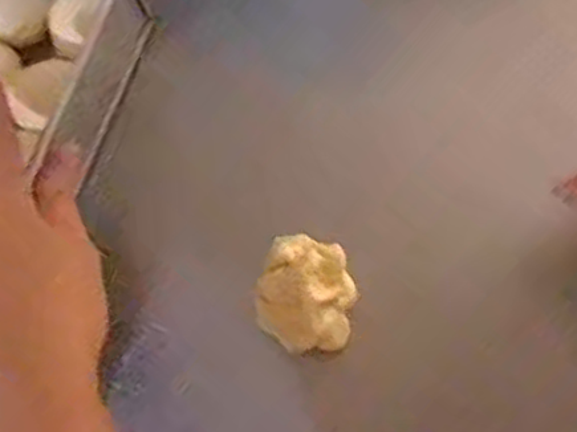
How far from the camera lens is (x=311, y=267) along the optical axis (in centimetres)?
40.3

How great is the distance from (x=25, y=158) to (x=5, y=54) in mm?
93

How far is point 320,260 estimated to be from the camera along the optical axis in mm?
403

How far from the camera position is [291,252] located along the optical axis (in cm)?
40.7

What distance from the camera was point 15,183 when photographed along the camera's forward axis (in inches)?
14.88

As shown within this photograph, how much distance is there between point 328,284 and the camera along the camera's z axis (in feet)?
1.333

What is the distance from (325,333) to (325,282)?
0.076 ft

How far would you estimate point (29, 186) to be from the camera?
379 mm

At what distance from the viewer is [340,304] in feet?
1.339

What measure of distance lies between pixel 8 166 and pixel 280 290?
13.2cm

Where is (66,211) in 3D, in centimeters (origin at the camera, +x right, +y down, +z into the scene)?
(-9.6, -0.2, 38.3)

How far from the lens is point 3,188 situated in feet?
1.233

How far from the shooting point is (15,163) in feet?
1.254

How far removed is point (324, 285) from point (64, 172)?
0.419 ft

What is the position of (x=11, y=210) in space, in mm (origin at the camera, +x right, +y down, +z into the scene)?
(-116, -2, 372)

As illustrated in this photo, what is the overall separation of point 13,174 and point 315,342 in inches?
6.01

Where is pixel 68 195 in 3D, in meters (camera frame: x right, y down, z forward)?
(-0.097, -0.009, 0.389)
